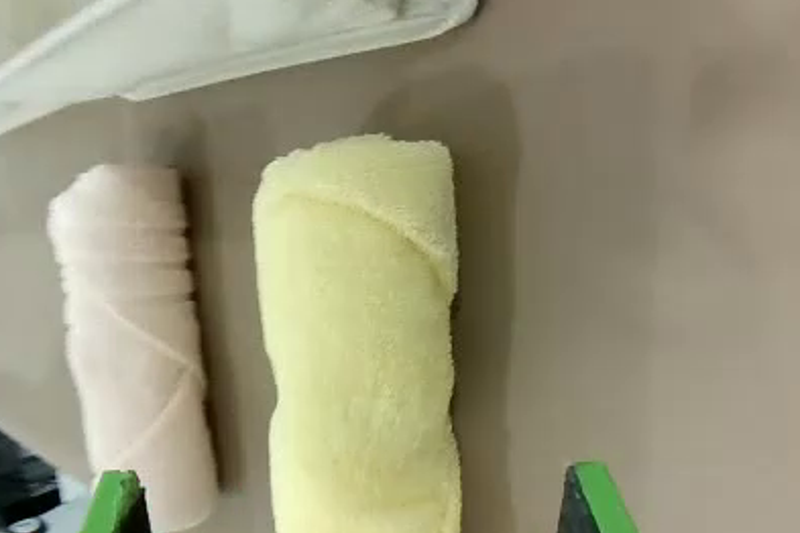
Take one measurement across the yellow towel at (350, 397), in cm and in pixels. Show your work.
True size ~ 6.8 cm
Endpoints: (276, 399), (453, 396)
Size in the image = sqrt((453 - 276)**2 + (399 - 396)**2) = 177 px
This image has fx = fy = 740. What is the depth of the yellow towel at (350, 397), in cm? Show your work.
Distance from the camera = focal length * true size / size in the image = 740 * 6.8 / 177 = 28.4 cm
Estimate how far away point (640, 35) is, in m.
0.23
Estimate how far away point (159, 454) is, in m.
0.40
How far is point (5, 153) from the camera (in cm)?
62.4
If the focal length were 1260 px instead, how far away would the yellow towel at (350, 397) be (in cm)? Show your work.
Distance from the camera = focal length * true size / size in the image = 1260 * 6.8 / 177 = 48.4 cm
